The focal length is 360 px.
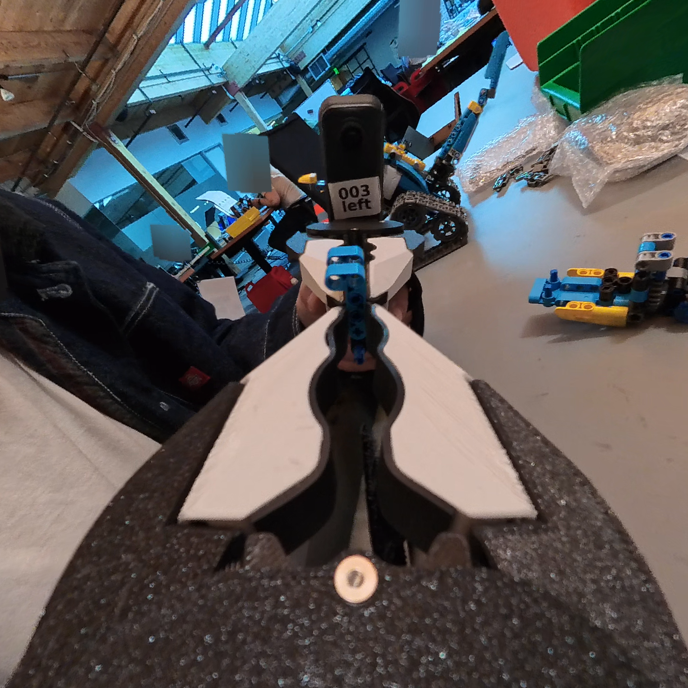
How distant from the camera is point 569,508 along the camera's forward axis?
0.063 meters

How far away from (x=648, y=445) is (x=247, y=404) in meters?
0.186

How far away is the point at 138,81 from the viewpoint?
4757 millimetres

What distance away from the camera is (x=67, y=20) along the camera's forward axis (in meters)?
4.016

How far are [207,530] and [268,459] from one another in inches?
0.64

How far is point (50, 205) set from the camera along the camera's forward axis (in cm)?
34.3

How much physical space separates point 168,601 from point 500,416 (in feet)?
0.230

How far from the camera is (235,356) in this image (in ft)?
1.353

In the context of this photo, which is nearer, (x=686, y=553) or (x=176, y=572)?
(x=176, y=572)

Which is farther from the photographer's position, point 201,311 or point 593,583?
point 201,311

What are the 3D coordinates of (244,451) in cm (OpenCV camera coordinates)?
(-2.1, 2.2, 7.6)

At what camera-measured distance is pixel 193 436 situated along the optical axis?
0.265 feet

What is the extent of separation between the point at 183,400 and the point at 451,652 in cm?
38.1

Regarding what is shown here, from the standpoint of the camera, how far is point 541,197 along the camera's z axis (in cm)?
39.8

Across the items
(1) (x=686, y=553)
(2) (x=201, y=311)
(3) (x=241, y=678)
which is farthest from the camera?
(2) (x=201, y=311)

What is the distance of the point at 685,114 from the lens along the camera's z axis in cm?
27.2

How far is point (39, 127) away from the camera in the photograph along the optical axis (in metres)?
4.646

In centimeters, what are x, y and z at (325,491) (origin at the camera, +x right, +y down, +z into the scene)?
(-0.4, 3.0, 7.4)

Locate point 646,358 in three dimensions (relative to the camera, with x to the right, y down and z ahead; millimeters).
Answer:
(168, 8, 194)

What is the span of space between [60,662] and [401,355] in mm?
86

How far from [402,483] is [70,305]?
33.2cm

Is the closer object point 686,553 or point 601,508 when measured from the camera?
point 601,508

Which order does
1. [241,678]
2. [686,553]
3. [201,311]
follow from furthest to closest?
[201,311] → [686,553] → [241,678]
